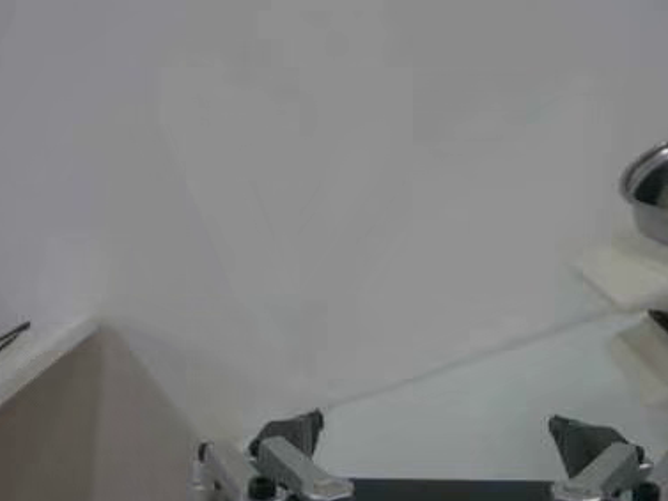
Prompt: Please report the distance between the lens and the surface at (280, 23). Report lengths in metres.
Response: 0.591

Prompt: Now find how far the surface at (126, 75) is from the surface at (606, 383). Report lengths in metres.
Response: 0.555

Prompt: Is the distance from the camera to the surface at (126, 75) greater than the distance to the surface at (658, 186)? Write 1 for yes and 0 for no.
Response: 1

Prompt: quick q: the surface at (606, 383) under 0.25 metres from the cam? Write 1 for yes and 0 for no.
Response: 0

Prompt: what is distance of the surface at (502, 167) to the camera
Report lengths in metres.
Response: 0.589

